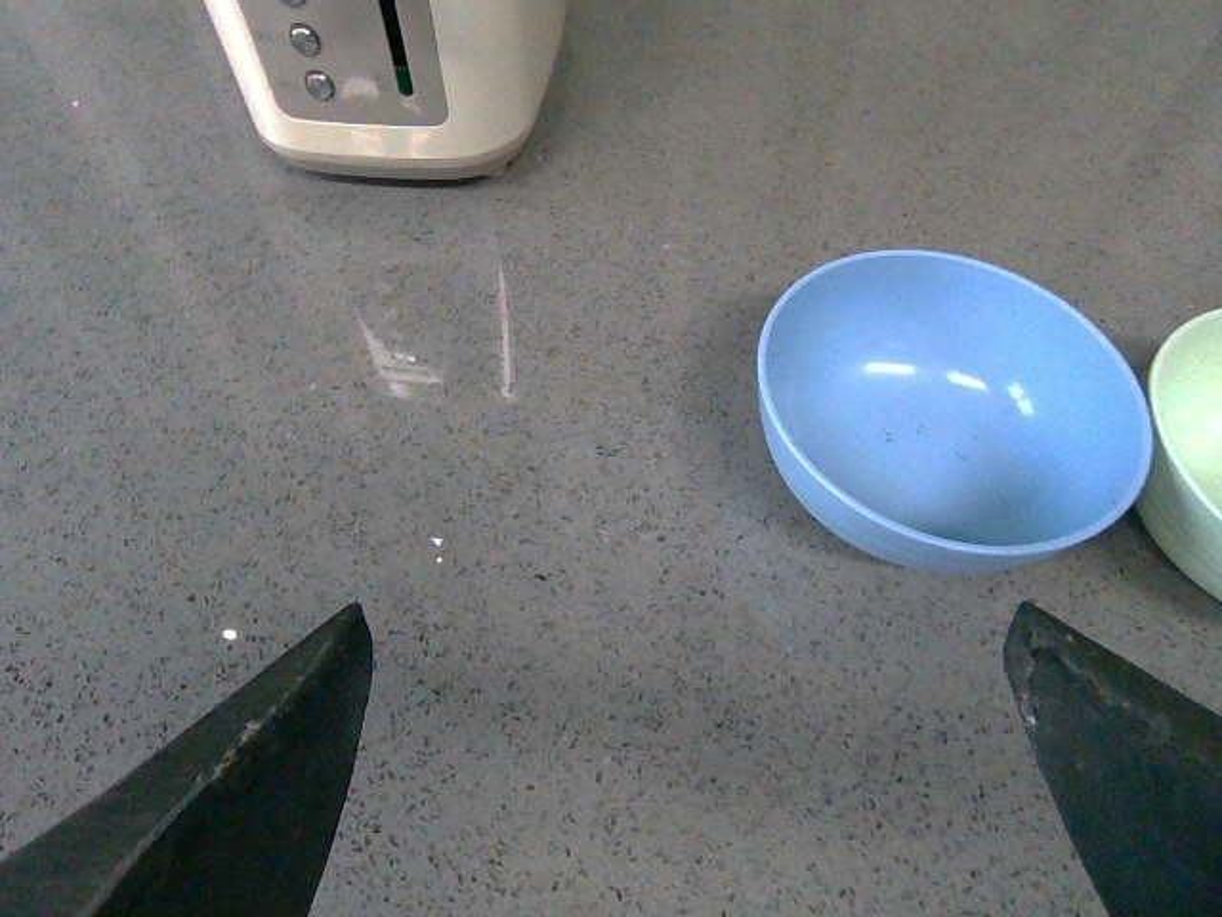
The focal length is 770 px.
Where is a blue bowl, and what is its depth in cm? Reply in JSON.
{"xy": [955, 404], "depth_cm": 31.1}
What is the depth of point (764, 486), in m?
0.30
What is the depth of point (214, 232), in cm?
39.1
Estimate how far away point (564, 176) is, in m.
0.42
